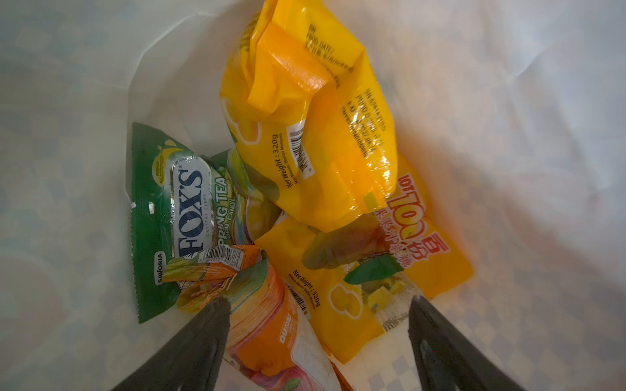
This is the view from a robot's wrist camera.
- If a perception system reported the green packet near x=199, y=207's side relative to the gripper in the camera view with left and right swapped by a bug, which side would it report, left or right?
= right
- Which horizontal direction in the camera image points from the orange-yellow packet near x=307, y=114 toward the green packet near x=199, y=207: left or right?
= left
